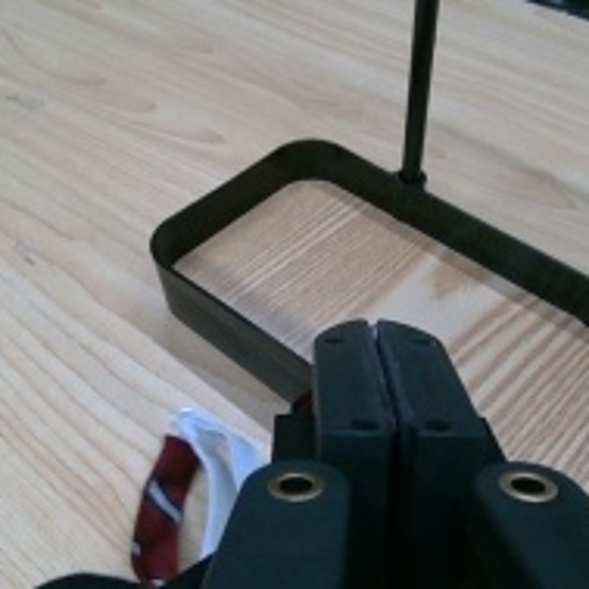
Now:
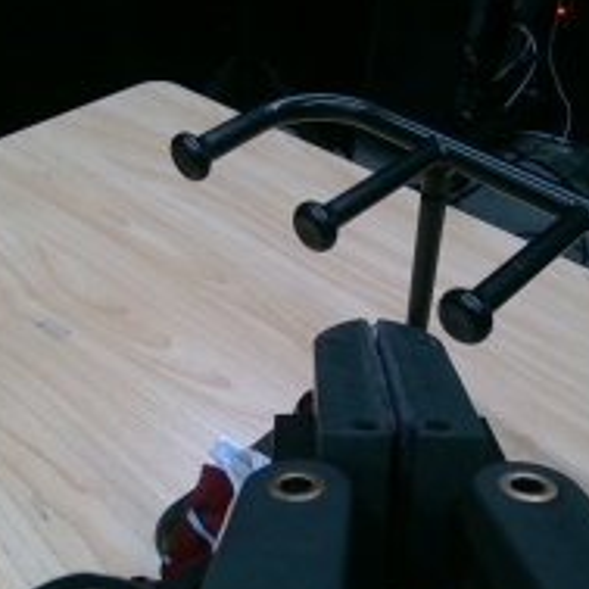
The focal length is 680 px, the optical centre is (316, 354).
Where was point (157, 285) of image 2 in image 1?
[136, 58]
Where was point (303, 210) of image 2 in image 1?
moved
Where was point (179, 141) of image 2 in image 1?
out of view
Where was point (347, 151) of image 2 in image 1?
hidden
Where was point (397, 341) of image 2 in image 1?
on the gripper
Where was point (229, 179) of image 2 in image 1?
out of view
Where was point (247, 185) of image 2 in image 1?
out of view
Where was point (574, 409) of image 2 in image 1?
out of view
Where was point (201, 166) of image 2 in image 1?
out of view
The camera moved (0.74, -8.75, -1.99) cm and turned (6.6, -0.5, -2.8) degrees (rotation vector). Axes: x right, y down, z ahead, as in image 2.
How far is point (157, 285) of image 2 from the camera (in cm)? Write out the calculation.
Same point in image 1: (136, 58)
Lens distortion: small
Without the rotation = (136, 58) rotated by (-6.6, 0.5, 2.8) degrees = (162, 140)
Shift in y = 140 - 285 = -145 px
Pixels from centre = 140 - 354 = -214 px
Depth = (focal length * move down - pixels from centre * move ahead) / shift = (680 * (-8.75) - (-214) * (-1.99)) / (-145) = (-5950 - 425.86) / (-145) = -6375.86 / (-145) = 44.0 cm
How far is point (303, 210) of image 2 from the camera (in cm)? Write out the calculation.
Same point in image 1: it moved, so can't triangulate
Depth by eye: about 16.0 cm
